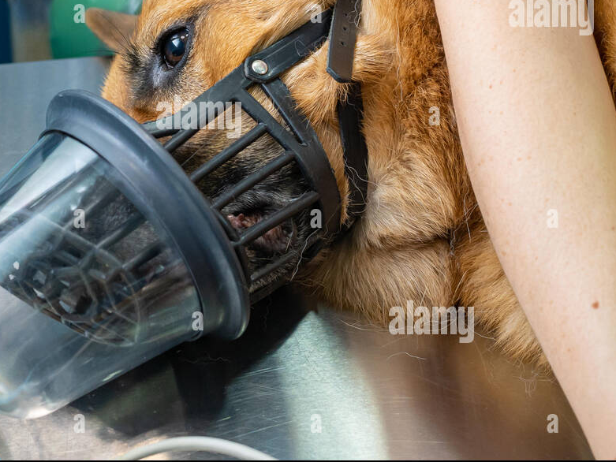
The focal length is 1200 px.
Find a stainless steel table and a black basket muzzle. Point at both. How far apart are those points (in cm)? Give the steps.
Stainless steel table: at (185, 385), depth ~ 56.0 cm
Black basket muzzle: at (229, 154), depth ~ 53.5 cm
Offset across the image ~ 10.9 cm
Depth offset = 56.0 - 53.5 = 2.5 cm
Total distance = sqrt(offset across the image**2 + depth offset**2) = sqrt(10.9**2 + 2.5**2) = 11.2 cm
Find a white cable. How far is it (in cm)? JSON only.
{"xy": [197, 446], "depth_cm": 52.7}
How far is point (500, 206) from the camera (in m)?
0.495
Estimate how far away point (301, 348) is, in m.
0.585
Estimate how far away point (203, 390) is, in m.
0.557
